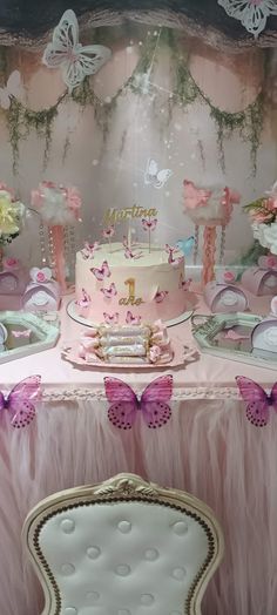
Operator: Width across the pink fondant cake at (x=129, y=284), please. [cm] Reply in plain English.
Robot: Approximately 25 cm.
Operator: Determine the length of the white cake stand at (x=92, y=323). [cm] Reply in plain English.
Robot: I'd put the white cake stand at (x=92, y=323) at 30 cm.
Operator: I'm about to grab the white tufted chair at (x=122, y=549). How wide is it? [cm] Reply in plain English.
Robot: 40 cm, roughly.
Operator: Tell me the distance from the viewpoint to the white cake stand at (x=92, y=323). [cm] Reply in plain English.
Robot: Around 247 cm.
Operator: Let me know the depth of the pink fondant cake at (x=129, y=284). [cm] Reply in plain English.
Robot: Maybe 243 cm.
